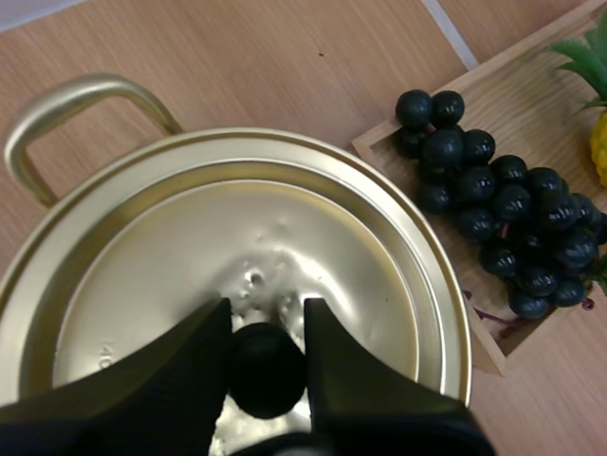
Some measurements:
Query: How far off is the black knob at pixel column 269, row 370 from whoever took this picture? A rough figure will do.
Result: It's 0.11 m away.
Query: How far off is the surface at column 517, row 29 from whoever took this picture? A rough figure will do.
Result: It's 0.28 m away.
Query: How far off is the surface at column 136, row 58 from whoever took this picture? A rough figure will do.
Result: It's 0.21 m away.
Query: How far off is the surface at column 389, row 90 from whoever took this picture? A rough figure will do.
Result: It's 0.25 m away.
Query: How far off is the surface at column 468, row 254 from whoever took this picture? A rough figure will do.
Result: It's 0.23 m away.
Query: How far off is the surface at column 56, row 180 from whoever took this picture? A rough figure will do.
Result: It's 0.19 m away.
